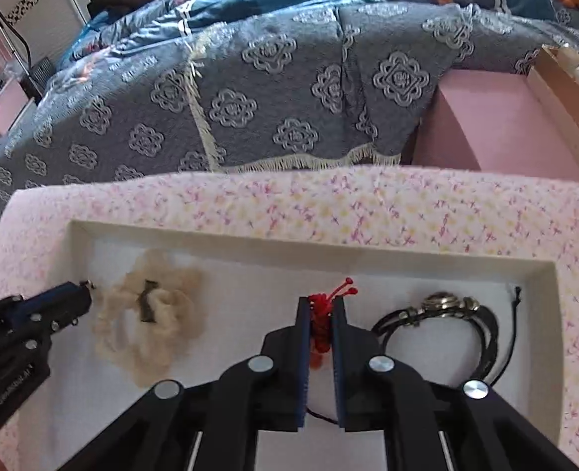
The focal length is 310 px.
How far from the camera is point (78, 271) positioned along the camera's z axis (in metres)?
0.208

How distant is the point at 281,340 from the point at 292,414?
1.16 inches

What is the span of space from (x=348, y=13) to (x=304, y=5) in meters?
0.407

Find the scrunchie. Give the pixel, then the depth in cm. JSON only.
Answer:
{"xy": [154, 326], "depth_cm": 16.7}

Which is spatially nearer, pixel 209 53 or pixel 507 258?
pixel 507 258

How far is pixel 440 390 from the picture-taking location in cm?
6.4

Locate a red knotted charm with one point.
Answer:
(326, 321)

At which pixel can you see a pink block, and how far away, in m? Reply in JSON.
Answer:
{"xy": [492, 122], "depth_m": 0.317}

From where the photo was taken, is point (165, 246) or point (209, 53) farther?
point (209, 53)

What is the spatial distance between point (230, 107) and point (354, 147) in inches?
9.13

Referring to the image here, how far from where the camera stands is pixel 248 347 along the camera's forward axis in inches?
6.43

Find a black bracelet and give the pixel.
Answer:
[447,321]

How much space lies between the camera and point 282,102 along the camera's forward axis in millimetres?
466

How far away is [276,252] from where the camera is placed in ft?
0.547

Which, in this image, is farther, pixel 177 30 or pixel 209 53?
pixel 177 30

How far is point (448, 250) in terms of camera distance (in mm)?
168

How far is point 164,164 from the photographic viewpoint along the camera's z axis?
0.574 m

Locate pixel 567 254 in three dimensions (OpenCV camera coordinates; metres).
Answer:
(0.189, 0.015, 0.145)

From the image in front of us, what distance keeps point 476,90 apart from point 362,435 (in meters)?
0.449

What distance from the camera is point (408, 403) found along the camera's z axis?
5.8 cm

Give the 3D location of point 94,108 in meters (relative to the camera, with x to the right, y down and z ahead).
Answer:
(-0.369, -0.227, 0.448)
